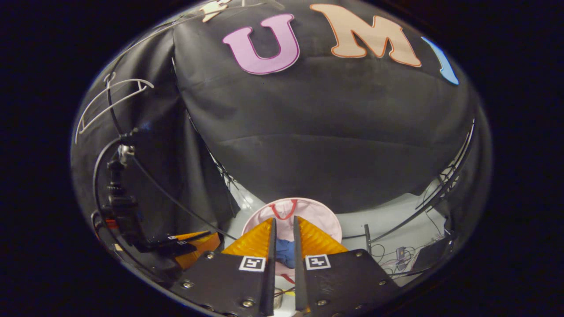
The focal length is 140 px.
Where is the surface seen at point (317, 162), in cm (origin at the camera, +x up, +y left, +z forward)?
(-0.4, -14.7, 59.3)

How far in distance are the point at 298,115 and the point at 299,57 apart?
0.24m

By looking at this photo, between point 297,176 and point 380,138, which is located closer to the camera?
point 380,138

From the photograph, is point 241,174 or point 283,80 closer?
point 283,80

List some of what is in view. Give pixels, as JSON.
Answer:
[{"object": "white hanger", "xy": [112, 99]}, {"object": "blue cloth", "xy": [285, 252]}]

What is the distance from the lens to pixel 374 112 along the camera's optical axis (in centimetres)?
38.1

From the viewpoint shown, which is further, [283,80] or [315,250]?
[283,80]

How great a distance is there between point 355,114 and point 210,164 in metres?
0.76

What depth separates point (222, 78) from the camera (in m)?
0.42

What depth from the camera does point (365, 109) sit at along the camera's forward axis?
1.268 feet

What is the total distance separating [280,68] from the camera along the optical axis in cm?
37.8

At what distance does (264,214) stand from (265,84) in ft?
1.89

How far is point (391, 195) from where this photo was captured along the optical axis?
0.67m

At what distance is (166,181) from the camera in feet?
1.78

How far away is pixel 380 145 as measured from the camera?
45.1 centimetres

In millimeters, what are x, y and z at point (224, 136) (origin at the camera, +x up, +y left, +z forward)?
(132, 268, 601)

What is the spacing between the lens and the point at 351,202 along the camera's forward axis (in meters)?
0.78

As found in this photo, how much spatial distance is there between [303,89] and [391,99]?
311 millimetres
